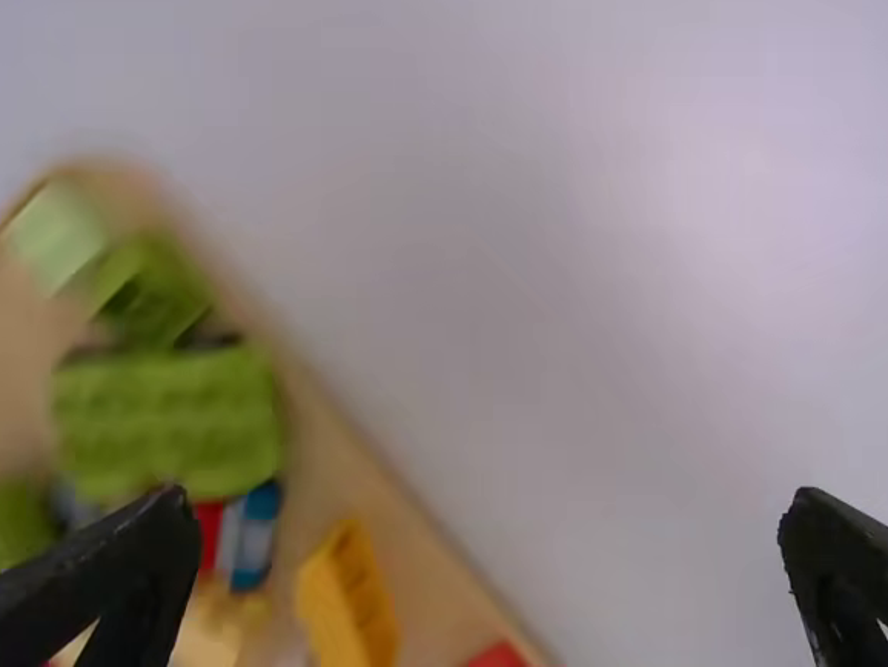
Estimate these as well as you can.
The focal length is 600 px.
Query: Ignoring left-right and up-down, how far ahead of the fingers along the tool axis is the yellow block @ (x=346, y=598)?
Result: 0.085 m
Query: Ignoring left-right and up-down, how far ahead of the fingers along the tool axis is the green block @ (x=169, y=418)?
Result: 0.114 m
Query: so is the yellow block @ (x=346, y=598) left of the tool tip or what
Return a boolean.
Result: true
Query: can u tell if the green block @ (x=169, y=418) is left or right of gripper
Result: left
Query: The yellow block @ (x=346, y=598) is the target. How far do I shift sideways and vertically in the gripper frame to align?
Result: left by 0.052 m and down by 0.129 m
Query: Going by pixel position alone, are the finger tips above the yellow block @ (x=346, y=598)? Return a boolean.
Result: true
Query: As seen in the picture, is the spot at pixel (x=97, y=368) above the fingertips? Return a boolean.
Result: true
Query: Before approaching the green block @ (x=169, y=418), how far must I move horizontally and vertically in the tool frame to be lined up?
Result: left by 0.119 m and down by 0.066 m
